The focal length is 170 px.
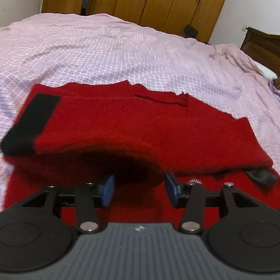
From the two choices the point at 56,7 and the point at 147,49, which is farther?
the point at 56,7

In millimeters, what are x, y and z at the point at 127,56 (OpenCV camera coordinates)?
(-41, -263, 497)

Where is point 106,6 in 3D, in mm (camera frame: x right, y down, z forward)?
(-517, -2060, 2046)

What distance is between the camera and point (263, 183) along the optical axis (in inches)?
9.33

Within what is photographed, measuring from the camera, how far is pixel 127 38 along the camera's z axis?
2.301 ft

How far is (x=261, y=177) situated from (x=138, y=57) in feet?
1.576

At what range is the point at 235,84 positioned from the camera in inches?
24.14

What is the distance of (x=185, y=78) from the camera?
1.458ft

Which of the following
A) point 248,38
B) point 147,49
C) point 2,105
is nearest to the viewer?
point 2,105

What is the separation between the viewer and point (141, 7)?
2.014m

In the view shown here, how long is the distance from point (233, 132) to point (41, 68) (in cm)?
42.4

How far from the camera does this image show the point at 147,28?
3.648 ft

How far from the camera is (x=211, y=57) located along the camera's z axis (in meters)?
1.025

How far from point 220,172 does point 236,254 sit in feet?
0.728

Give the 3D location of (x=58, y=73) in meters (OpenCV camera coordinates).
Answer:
(-0.170, -0.136, 0.310)

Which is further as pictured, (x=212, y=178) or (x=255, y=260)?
(x=212, y=178)

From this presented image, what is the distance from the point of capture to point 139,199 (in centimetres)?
17.9

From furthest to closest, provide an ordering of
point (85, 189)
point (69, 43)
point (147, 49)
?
point (147, 49) → point (69, 43) → point (85, 189)

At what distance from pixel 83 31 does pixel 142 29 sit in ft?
1.719

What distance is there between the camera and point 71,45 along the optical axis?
1.465 feet

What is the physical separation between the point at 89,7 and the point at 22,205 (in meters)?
3.251

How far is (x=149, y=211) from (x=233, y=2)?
302.2 centimetres

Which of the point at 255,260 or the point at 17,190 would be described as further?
the point at 17,190
